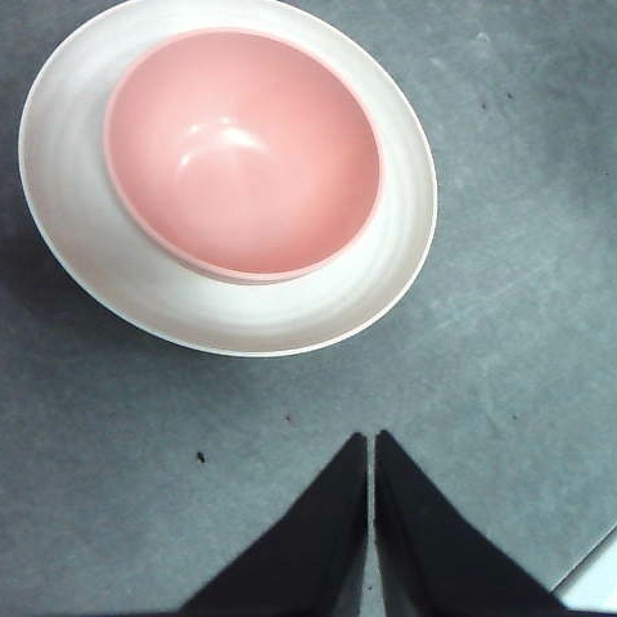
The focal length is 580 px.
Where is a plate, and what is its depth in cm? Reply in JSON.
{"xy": [338, 302], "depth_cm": 26.8}
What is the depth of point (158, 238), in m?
0.248
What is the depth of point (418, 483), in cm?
9.7
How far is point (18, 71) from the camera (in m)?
0.290
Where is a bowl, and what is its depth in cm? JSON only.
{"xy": [243, 151], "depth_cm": 30.6}
